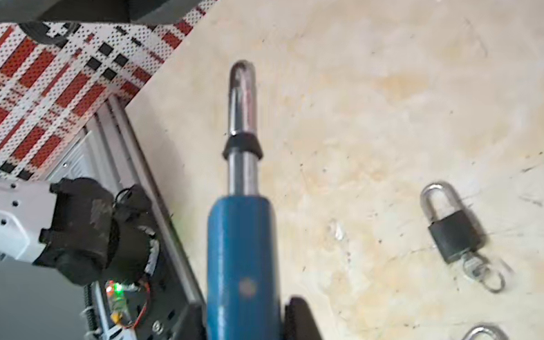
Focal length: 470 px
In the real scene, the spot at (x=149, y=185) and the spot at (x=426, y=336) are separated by 38.4 centimetres, point to point.
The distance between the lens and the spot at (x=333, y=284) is 45.3 centimetres.
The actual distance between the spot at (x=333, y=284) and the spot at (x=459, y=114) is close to 18.3 centimetres.
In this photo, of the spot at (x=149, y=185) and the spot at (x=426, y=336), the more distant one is the spot at (x=149, y=185).
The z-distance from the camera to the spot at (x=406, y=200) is 43.9 centimetres.
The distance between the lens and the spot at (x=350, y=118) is 49.8 centimetres.
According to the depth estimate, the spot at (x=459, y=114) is 43.4 centimetres from the camera.
